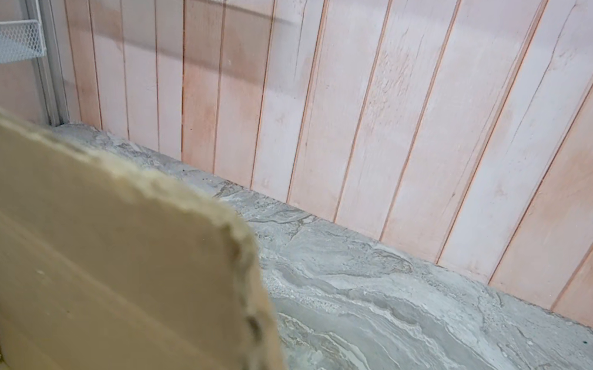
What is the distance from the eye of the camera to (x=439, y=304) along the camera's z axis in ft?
1.496

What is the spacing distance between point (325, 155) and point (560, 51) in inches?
10.52

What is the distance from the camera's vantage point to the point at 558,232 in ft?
1.507

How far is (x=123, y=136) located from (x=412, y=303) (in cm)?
55.3

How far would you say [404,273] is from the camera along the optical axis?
0.492m

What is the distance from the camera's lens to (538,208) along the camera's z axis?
461mm

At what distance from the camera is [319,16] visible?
502 millimetres

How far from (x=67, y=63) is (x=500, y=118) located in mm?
690

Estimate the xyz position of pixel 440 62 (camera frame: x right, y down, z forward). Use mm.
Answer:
(154, -122, 462)

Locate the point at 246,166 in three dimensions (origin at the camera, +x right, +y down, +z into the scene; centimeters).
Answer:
(-8.1, -2.3, 61.1)

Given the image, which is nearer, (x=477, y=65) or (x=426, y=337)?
(x=426, y=337)

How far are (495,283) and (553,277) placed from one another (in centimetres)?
6.0

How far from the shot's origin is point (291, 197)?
1.945ft

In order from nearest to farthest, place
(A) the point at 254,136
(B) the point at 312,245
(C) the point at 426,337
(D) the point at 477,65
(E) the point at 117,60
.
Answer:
(C) the point at 426,337 → (D) the point at 477,65 → (B) the point at 312,245 → (A) the point at 254,136 → (E) the point at 117,60

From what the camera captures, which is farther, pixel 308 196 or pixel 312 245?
pixel 308 196

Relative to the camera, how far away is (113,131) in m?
0.711

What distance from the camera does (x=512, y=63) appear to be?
1.426 feet

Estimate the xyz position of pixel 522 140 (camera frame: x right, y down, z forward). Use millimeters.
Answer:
(238, -41, 450)

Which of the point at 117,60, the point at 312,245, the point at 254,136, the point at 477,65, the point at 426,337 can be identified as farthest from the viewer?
the point at 117,60

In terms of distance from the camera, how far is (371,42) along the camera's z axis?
0.486 m

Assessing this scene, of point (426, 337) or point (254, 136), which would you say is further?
point (254, 136)

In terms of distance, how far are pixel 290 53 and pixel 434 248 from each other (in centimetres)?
30.3

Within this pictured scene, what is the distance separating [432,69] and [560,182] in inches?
6.99
